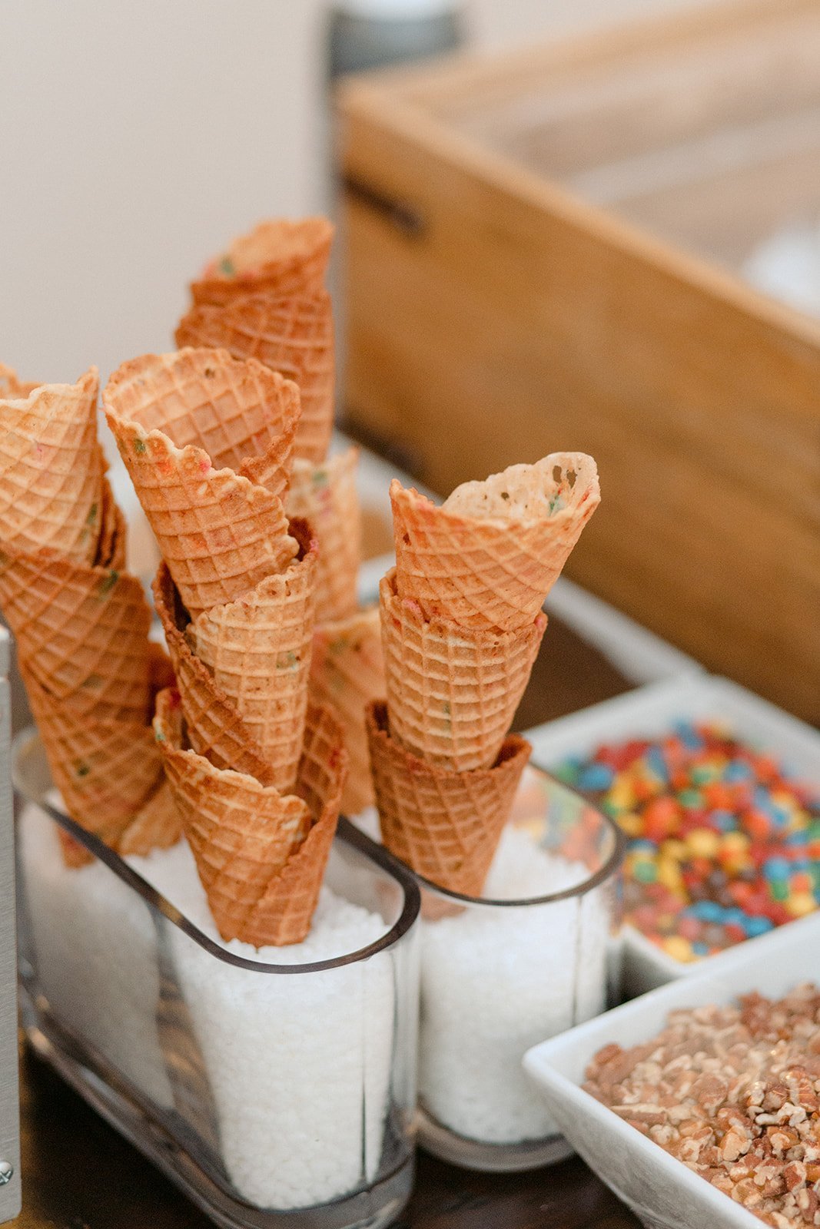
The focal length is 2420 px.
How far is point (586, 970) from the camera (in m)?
0.90
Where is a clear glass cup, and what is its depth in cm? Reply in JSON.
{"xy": [516, 976], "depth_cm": 88.4}
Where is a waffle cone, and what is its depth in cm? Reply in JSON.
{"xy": [267, 657], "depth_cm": 82.0}
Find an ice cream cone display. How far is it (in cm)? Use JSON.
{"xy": [467, 655], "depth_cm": 81.6}
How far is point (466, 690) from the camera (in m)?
0.83
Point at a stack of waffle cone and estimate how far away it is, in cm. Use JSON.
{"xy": [233, 634], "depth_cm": 81.4}
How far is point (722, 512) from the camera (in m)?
1.26
